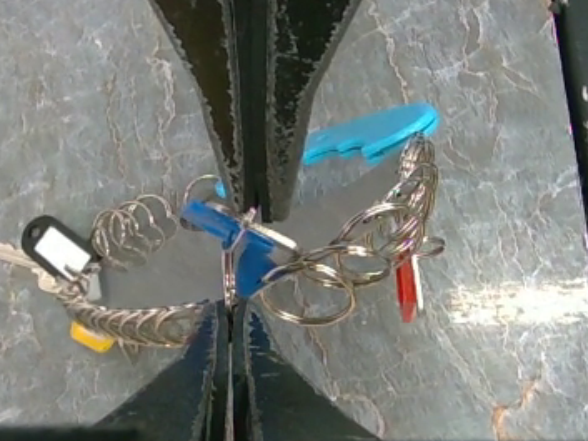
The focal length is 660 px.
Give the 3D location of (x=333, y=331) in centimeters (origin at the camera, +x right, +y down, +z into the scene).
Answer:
(1.6, 4.5, 26.7)

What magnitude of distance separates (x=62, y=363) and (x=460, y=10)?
0.240m

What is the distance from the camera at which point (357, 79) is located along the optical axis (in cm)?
30.2

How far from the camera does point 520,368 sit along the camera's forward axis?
251 millimetres

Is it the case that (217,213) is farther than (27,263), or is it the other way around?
(27,263)

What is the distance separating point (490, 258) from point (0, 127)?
9.77 inches

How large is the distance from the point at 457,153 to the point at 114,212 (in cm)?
15.5

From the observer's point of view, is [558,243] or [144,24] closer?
[558,243]

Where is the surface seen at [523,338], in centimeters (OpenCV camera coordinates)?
(8.7, 4.5, 25.4)

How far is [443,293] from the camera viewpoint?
26.4 centimetres

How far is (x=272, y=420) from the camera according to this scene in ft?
0.268

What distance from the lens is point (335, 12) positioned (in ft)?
0.279

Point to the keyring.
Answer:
(372, 135)

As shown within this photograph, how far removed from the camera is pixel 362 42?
308 mm

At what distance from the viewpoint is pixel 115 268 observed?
28.8cm

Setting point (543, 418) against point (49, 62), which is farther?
point (49, 62)

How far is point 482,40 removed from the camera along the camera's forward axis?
297 millimetres

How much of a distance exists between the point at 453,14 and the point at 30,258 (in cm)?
22.3
